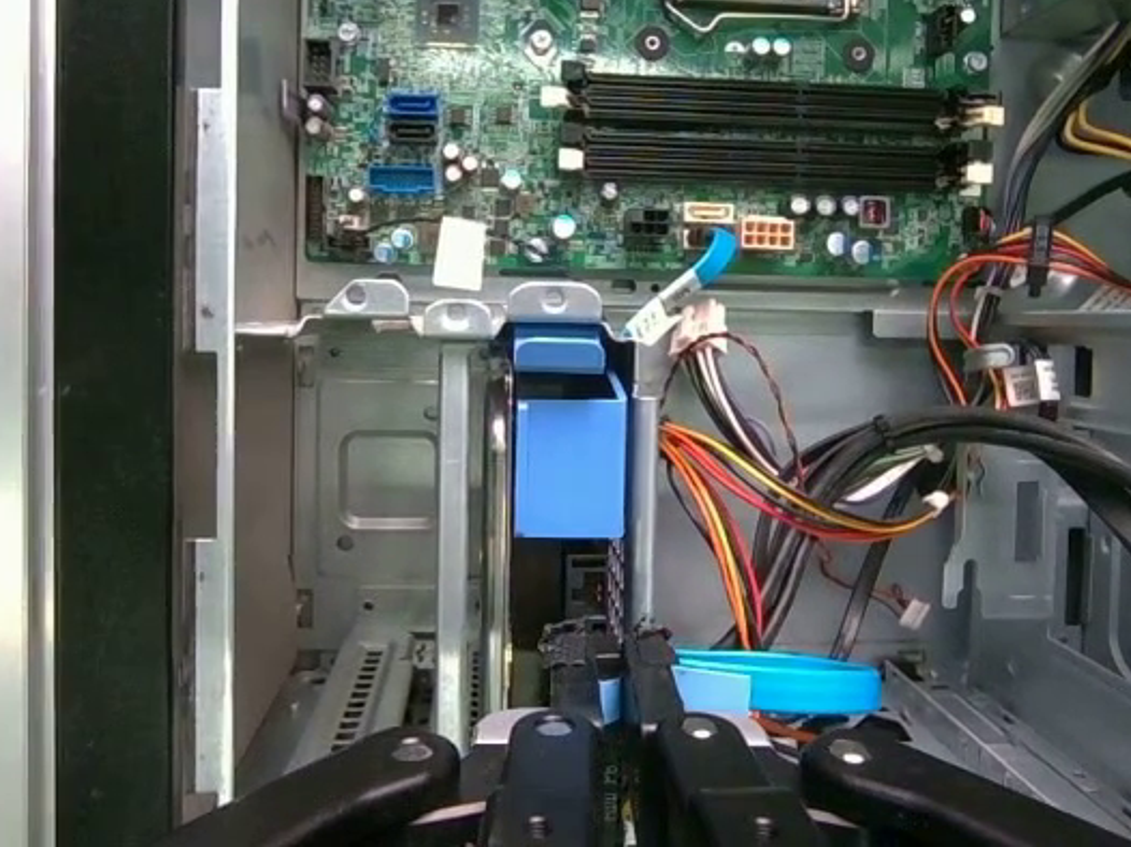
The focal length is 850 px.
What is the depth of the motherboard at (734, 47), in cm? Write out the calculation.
Physical span ≈ 24.7 cm
Edge pixels: (304, 47), (990, 47)
Span in pixels = 990 − 304 = 686 px
Depth = focal length × physical span ÷ span in pixels = 850 × 24.7 ÷ 686 = 30.6 cm
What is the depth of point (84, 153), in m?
0.136
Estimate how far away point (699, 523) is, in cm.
25.4
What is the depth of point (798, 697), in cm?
16.3
